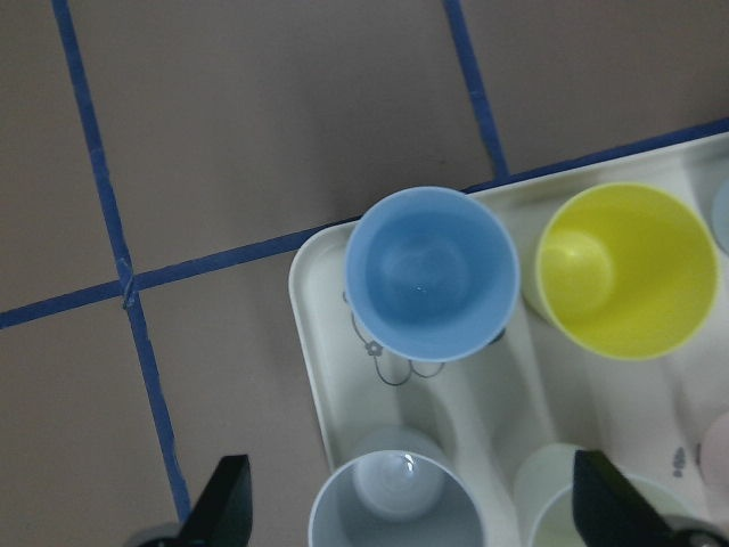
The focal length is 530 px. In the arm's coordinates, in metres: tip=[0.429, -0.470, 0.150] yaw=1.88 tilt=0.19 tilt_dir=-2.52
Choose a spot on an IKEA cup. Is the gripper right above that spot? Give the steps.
IKEA cup: pixel (431, 262)
Going straight down, the gripper lands at: (406, 391)
Offset right in the image ≈ 0.016 m
Offset up in the image ≈ 0.074 m
Image right, in the arm's axes = (cos(yaw), sin(yaw)) = (cos(1.88), sin(1.88)) = (-0.304, 0.953)
Image up, in the arm's axes = (-sin(yaw), cos(yaw)) = (-0.953, -0.304)
Move = offset right * image right + offset up * image up = 0.016 * (-0.304, 0.953) + 0.074 * (-0.953, -0.304) = (-0.075, -0.007) m
Target = tip + move = (0.429, -0.470) + (-0.075, -0.007) = (0.354, -0.477) m
Distance to move = sqrt((-0.075)^2 + (-0.007)^2) = 0.075 m
Lined up (within 0.02 m)? 0.075 >= 0.02, so no
